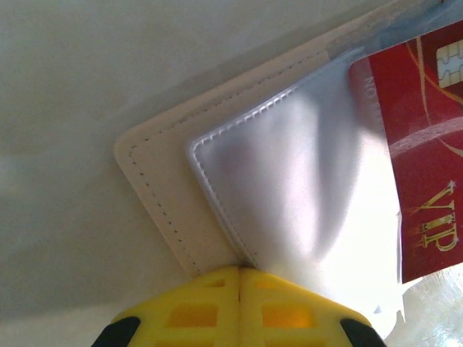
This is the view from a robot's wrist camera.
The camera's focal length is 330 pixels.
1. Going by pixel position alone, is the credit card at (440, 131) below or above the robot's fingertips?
above
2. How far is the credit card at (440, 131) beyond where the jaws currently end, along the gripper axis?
0.7 inches
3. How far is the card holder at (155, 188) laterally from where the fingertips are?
left 0.8 inches
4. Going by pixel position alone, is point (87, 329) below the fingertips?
yes
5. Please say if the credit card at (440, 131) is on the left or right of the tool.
right
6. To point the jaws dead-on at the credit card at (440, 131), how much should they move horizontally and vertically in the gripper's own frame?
right 2.3 inches / up 1.6 inches
